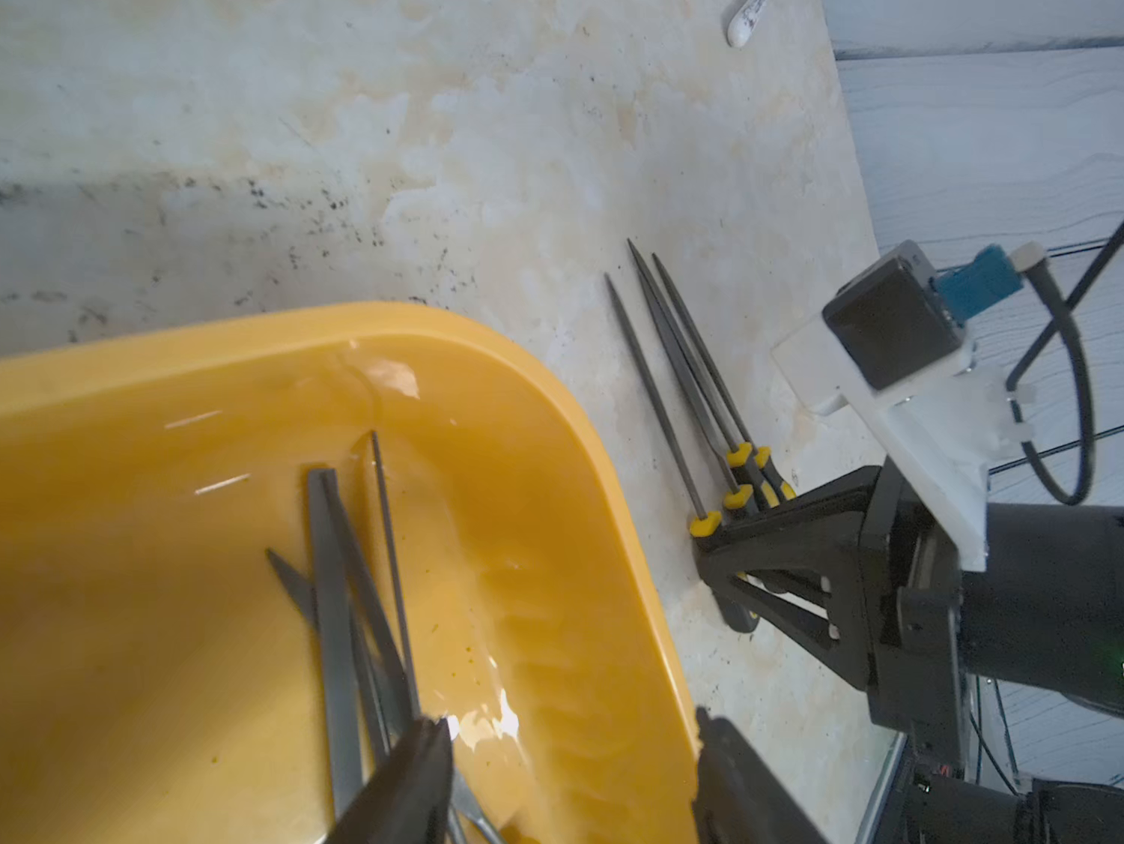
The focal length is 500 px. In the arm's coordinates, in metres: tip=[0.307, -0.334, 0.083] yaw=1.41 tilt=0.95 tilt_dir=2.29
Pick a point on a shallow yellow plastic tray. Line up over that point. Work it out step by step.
Shallow yellow plastic tray: pixel (73, 708)
Going straight down, the gripper lands at: (414, 670)
Offset right in the picture: about -0.068 m
Offset up in the picture: about 0.002 m
Picture right, in the arm's axes = (cos(yaw), sin(yaw)) = (cos(1.41), sin(1.41)) = (0.160, 0.987)
Picture up, in the arm's axes = (-sin(yaw), cos(yaw)) = (-0.987, 0.160)
Move = offset right * picture right + offset up * picture up = -0.068 * (0.160, 0.987) + 0.002 * (-0.987, 0.160) = (-0.013, -0.067) m
Goal = tip + move = (0.307, -0.334) + (-0.013, -0.067) = (0.294, -0.401) m
Distance to move = sqrt((-0.013)^2 + (-0.067)^2) = 0.068 m
Lined up before moving (within 0.02 m)? 0.068 >= 0.02, so no
